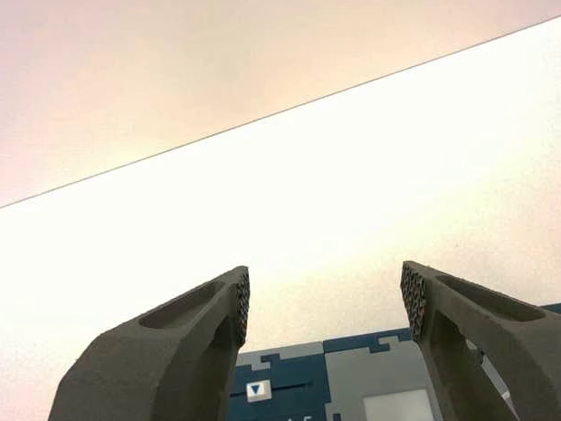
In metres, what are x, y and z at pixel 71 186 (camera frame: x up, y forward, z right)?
(0.034, 0.578, -0.299)

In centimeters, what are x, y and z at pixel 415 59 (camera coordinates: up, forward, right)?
(21.6, 54.9, 19.3)

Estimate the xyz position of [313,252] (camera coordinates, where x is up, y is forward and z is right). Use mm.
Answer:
(-49, 459, 39)

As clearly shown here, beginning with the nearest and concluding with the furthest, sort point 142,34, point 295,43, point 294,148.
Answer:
point 142,34, point 295,43, point 294,148

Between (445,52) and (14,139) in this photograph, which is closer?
(14,139)

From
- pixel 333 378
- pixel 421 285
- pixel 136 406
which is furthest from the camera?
pixel 333 378

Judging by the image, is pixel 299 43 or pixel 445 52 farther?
pixel 445 52

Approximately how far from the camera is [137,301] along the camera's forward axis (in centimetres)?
47.4

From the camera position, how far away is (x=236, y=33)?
44.9 cm

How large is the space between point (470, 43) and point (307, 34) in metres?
0.253

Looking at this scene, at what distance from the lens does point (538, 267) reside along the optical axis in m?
0.400

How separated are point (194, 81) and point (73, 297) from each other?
1.000ft

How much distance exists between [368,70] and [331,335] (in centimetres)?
36.1

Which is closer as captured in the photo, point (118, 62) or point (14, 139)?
point (118, 62)

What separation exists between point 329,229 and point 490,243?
0.593ft

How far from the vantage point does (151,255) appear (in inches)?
19.66

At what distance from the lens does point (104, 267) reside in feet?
1.654

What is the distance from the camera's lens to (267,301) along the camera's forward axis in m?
0.443

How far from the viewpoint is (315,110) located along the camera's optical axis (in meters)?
0.558

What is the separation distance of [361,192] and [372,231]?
5.4 cm

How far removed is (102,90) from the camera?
18.42 inches

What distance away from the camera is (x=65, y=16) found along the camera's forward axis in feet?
1.281

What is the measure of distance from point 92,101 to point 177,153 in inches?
5.09
